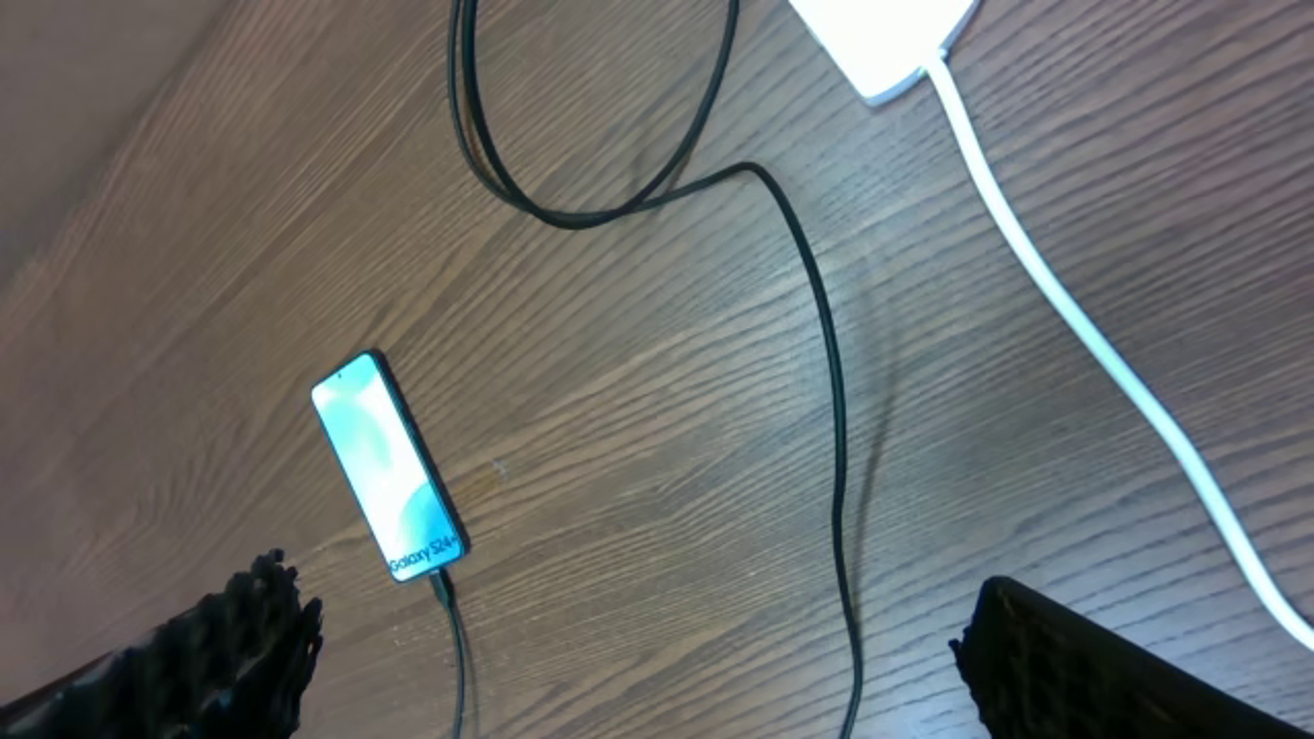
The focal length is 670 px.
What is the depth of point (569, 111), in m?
0.39
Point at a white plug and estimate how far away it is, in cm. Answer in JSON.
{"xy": [883, 37], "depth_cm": 29.4}
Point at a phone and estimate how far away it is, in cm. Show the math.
Position in the image: (358, 401)
Edge pixels: (341, 365), (435, 569)
Span in the image = √((435 - 341)² + (569 - 365)²) = 225 px
True span ≈ 15.8 cm
Distance from the camera = focal length × true span / span in the image = 670 × 15.8 / 225 = 47.0 cm
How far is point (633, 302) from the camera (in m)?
0.39
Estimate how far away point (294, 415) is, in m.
0.51
